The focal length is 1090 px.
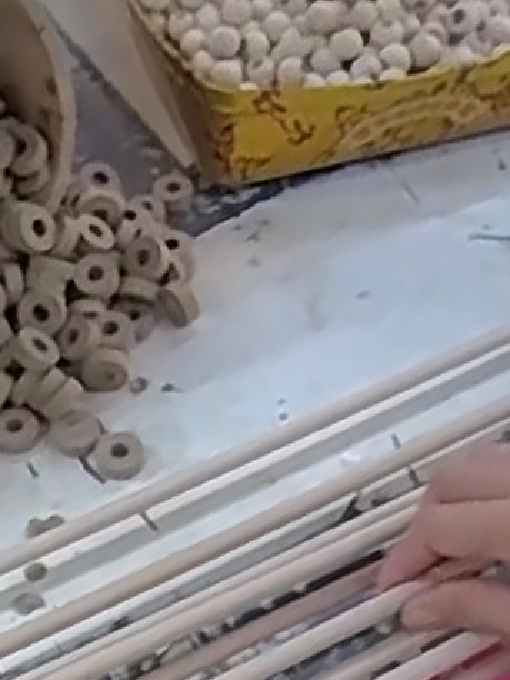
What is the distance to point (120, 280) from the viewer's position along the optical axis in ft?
2.044

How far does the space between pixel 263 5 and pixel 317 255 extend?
0.168m

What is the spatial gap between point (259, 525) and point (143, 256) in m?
0.178

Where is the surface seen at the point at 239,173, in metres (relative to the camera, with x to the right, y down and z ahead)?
(-0.011, -0.100, 0.690)

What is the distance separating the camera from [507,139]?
741mm

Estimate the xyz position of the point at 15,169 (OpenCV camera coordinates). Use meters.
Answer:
(-0.131, -0.092, 0.606)

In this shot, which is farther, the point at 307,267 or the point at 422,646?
the point at 307,267

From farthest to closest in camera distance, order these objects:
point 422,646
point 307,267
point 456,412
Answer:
point 307,267 > point 456,412 > point 422,646

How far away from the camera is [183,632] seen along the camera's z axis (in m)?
0.499

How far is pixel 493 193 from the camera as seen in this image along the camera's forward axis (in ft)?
2.330

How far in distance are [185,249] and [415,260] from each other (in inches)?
5.39

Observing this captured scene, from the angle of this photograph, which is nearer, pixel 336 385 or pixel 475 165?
pixel 336 385

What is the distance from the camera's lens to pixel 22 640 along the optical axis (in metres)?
0.494

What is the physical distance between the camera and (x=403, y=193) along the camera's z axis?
0.712 m

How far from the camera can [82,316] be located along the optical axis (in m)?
0.604

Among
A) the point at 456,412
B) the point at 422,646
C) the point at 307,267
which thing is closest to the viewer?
the point at 422,646

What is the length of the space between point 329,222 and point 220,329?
10.9 centimetres

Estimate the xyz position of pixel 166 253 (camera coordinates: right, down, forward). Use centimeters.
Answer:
(-5.1, -4.8, 63.2)

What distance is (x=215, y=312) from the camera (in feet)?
2.101

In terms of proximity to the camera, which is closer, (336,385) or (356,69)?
(336,385)

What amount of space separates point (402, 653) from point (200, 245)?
27.7 centimetres

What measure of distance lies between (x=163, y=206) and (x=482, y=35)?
0.217 metres

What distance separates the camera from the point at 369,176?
2.366ft
